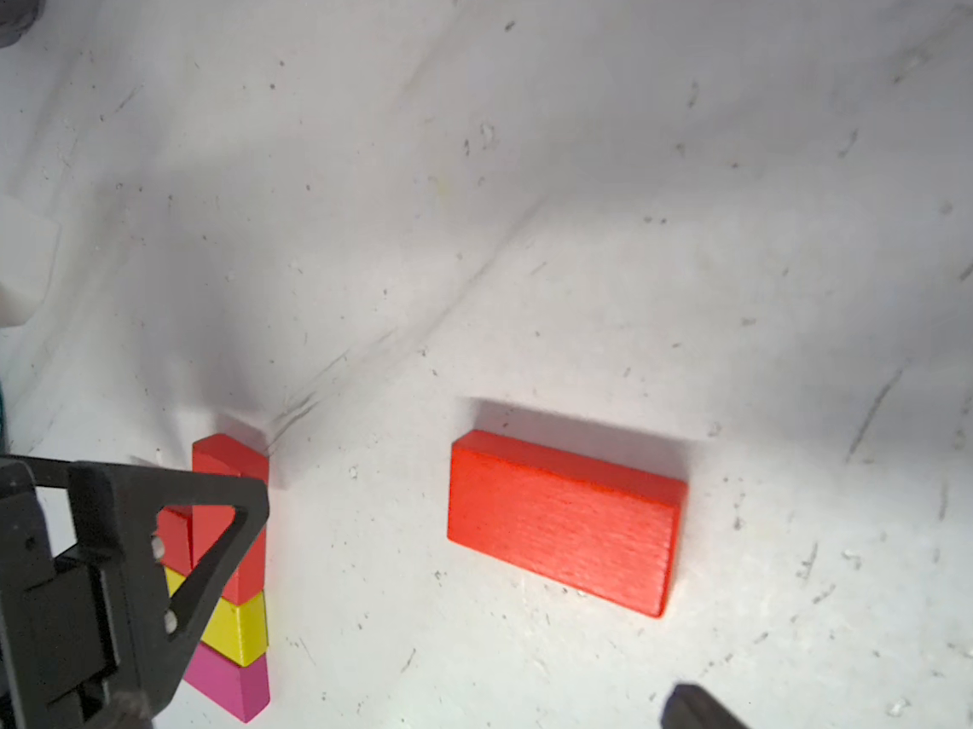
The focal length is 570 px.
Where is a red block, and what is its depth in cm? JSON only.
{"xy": [569, 517], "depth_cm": 14.3}
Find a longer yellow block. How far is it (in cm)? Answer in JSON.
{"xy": [234, 633], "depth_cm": 24.5}
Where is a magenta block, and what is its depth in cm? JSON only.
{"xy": [239, 687], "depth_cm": 25.2}
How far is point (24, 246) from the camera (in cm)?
15.9
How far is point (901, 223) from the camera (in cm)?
10.7
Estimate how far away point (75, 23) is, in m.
0.238
